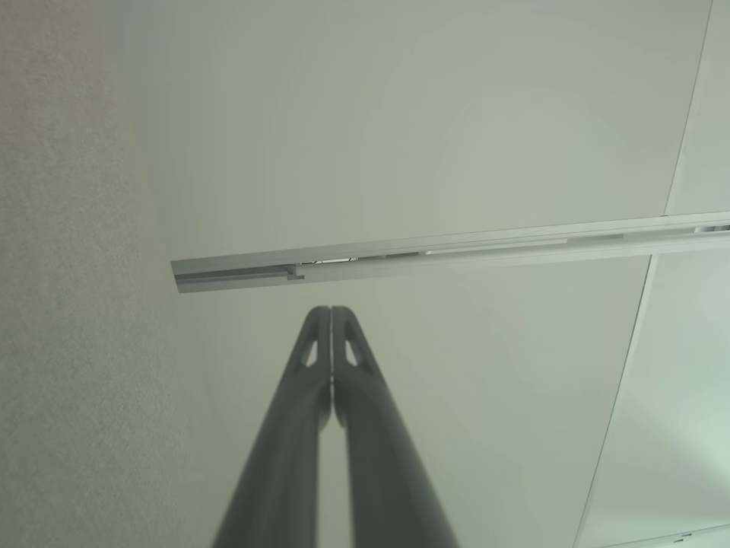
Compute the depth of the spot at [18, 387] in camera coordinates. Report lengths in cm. 16 cm.
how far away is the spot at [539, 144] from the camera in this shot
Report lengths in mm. 693 mm.
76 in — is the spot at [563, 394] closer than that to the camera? yes
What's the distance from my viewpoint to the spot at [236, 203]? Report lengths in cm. That's 65 cm.
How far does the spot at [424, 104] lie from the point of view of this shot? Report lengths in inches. Estimated at 25 in.
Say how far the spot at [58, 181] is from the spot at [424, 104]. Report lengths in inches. Just about 22 in.
